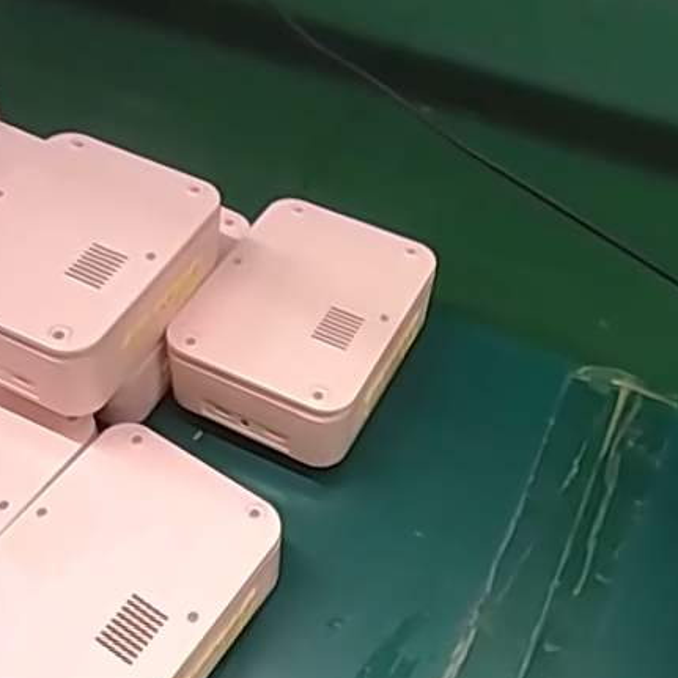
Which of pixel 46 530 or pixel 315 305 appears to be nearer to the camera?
pixel 46 530

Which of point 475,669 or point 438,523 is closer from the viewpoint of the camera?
point 475,669

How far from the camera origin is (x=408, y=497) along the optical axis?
1.479 feet

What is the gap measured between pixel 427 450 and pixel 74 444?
17.4 centimetres

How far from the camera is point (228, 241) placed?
46.8cm

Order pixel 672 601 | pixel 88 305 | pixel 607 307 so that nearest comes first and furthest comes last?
pixel 88 305
pixel 672 601
pixel 607 307

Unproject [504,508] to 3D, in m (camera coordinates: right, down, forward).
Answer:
(0.080, 0.083, 0.444)

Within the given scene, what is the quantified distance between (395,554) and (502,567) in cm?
5.0

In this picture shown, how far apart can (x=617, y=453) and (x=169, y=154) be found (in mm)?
873

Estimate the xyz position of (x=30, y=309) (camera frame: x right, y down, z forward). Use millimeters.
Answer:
(-127, -12, 368)

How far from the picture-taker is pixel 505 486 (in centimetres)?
45.1

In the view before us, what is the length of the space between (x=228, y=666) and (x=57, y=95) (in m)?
0.832

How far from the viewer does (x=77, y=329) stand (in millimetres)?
366

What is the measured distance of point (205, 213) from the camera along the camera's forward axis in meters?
0.425

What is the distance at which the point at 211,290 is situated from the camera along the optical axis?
1.466 feet

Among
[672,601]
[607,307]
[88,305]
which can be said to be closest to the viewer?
[88,305]

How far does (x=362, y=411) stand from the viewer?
1.424 feet

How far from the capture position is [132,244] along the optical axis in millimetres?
404

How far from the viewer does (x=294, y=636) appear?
411 millimetres

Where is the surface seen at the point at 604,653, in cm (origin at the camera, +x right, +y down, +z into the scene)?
(11.7, 13.9, 40.7)

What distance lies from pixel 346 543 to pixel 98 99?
0.837 metres

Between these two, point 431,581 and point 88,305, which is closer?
point 88,305

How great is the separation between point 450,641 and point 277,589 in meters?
0.082
